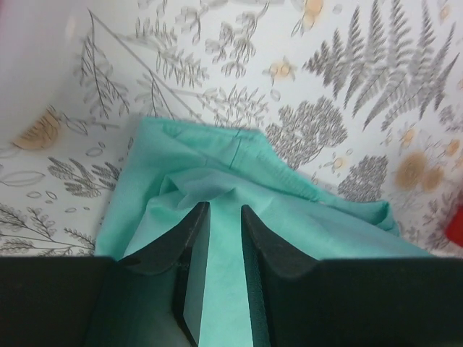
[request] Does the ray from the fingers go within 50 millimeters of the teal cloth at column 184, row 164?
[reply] Yes
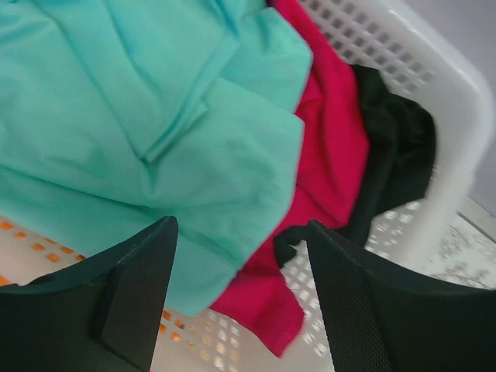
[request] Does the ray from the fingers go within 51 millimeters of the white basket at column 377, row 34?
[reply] No
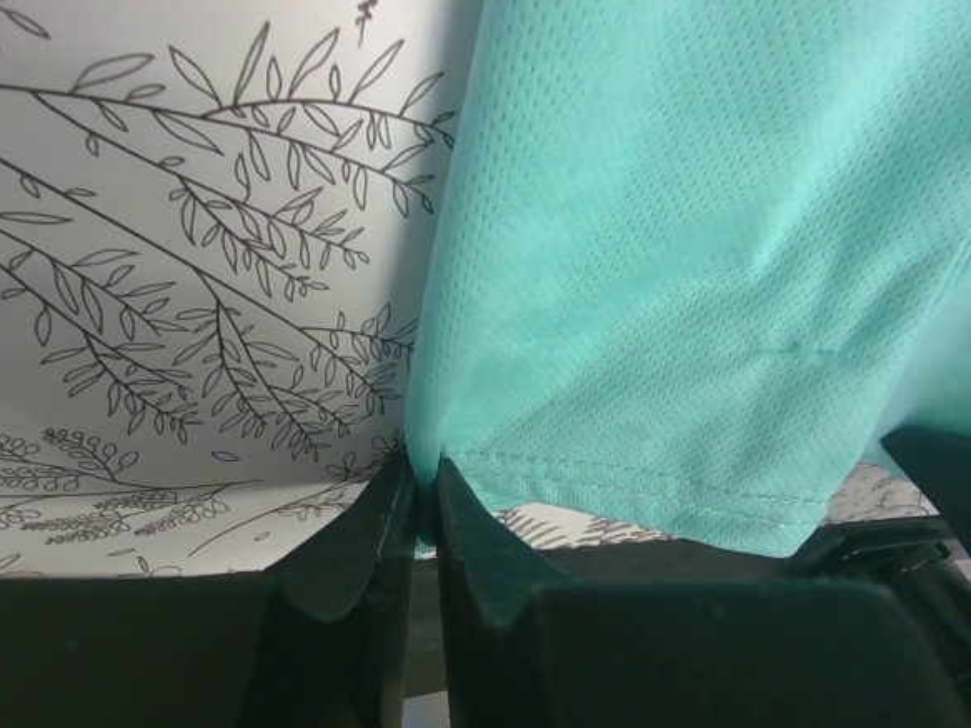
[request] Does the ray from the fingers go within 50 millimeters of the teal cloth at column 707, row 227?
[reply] No
